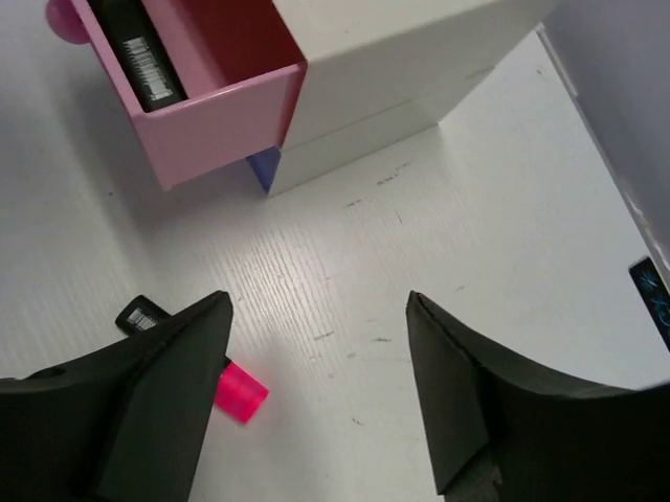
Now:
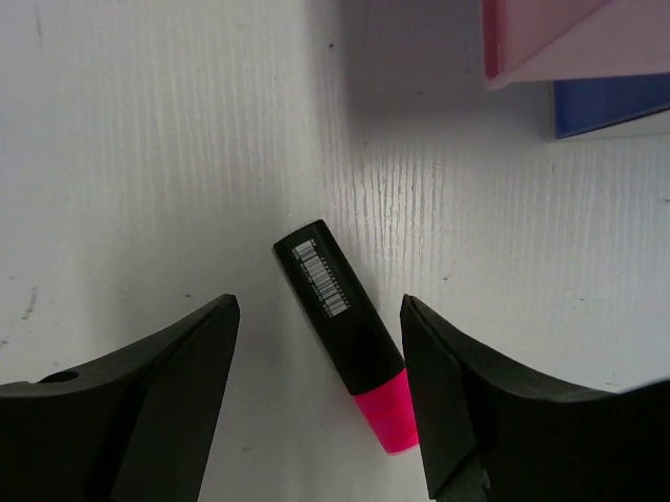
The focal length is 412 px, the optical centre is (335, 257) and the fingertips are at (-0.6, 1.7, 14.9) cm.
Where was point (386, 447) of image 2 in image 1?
[237, 422]
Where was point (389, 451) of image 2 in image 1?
[240, 424]
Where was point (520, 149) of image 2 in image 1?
[252, 208]
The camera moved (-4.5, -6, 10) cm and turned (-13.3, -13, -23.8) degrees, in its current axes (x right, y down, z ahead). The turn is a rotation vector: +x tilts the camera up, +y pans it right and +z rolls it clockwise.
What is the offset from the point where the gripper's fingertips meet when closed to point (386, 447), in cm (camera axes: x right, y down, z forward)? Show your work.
In image 1: (237, 422)
Lens distortion: small
Without the rotation = (237, 422) rotated by (13.3, 13, 23.8) degrees = (299, 287)
Disparity in y = 287 - 447 = -160 px
Pixels from centre = 287 - 257 = 30 px
Depth = (focal length × move down - pixels from centre × move ahead) / disparity = (412 × (-6) - 30 × 10) / (-160) = (-2472 - 300) / (-160) = -2772 / (-160) = 17.3 cm
Right of the camera = (x - centre x) × depth / focal length = (386 - 335) × 17.3 / 412 = 2.1 cm
Down from the camera = (y - centre y) × depth / focal length = (447 - 257) × 17.3 / 412 = 8.0 cm
Offset = (right, down, depth) - fingertips = (2.1, 8.0, 17.3) - (-0.6, 1.7, 14.9) = (2.7, 6.3, 2.4) cm
Between the fingers? no
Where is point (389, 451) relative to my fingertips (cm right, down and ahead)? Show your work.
In image 1: (240, 424)
Lens distortion: small
Without the rotation = (240, 424) rotated by (13.3, 13, 23.8) degrees = (300, 290)
Disparity in y = 290 - 451 = -161 px
Pixels from centre = 290 - 257 = 33 px
Depth = (focal length × move down - pixels from centre × move ahead) / disparity = (412 × (-6) - 33 × 10) / (-161) = (-2472 - 330) / (-161) = -2802 / (-161) = 17.4 cm
Right of the camera = (x - centre x) × depth / focal length = (389 - 335) × 17.4 / 412 = 2.3 cm
Down from the camera = (y - centre y) × depth / focal length = (451 - 257) × 17.4 / 412 = 8.2 cm
Offset = (right, down, depth) - fingertips = (2.3, 8.2, 17.4) - (-0.6, 1.7, 14.9) = (2.9, 6.5, 2.5) cm
Between the fingers? no
